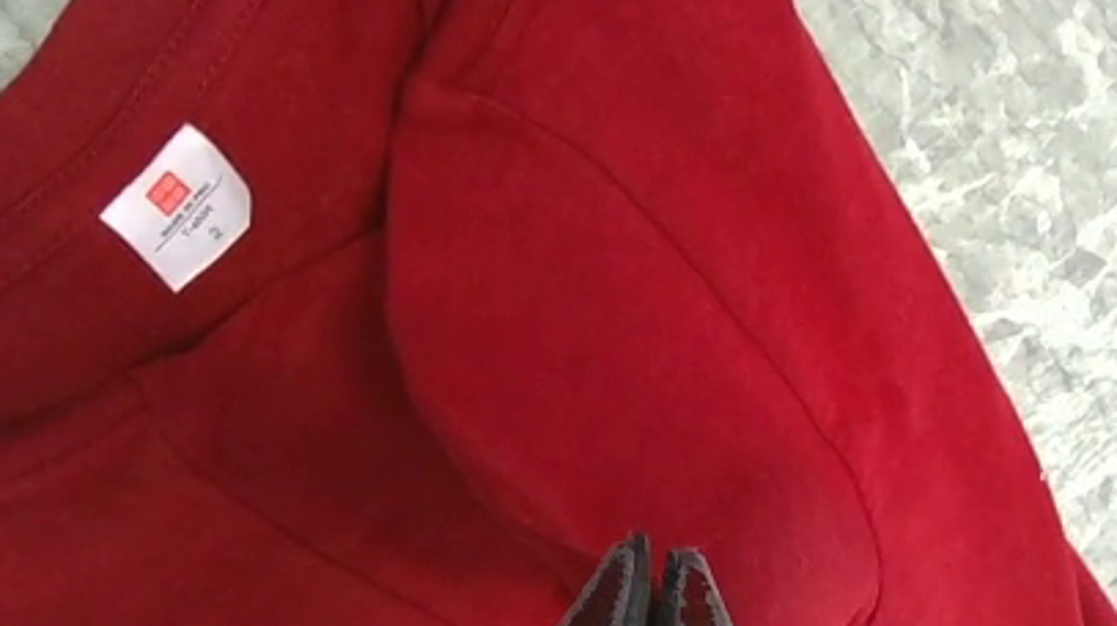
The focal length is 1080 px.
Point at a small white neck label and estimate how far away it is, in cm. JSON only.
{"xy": [182, 210], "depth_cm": 21.6}
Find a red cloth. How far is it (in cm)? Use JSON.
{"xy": [580, 278], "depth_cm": 25.1}
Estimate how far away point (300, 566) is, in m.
0.258
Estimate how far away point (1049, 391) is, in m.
0.399
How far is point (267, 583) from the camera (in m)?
0.255
